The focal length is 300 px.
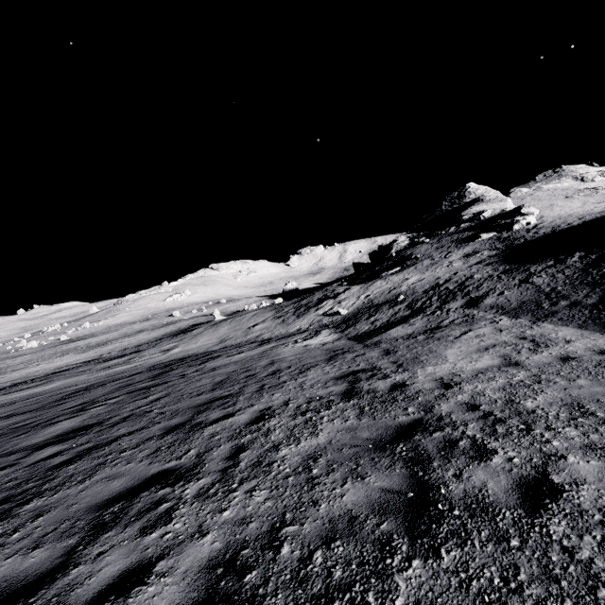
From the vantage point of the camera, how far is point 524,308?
13.0 metres

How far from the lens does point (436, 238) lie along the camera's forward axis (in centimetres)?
4869

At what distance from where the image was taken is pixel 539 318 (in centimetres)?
1146

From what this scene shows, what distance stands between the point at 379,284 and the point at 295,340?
14609mm

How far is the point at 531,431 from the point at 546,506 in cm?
158

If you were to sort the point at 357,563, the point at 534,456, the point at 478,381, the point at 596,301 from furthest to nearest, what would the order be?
1. the point at 596,301
2. the point at 478,381
3. the point at 534,456
4. the point at 357,563

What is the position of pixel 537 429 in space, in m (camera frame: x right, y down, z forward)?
(3.22, 1.74, 4.14)

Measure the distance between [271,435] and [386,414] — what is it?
216 centimetres

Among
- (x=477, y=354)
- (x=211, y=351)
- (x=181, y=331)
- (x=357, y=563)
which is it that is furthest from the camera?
(x=181, y=331)

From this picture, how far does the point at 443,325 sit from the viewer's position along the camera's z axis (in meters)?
13.6

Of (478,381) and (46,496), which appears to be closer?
(46,496)

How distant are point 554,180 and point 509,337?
7188cm

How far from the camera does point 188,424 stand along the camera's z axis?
7086mm

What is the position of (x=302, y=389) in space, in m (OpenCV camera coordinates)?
(-0.01, 2.34, 8.09)

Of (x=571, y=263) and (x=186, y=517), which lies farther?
(x=571, y=263)

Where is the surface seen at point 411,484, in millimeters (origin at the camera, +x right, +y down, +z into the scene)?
(1260, 2101, 3492)

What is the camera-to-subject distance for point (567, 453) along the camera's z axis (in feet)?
11.5

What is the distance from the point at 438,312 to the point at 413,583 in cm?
1521

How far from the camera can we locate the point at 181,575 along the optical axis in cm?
284

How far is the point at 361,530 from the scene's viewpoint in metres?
2.95

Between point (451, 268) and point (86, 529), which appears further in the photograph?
point (451, 268)

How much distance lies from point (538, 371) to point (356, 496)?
5611mm

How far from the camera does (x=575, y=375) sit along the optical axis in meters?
6.01
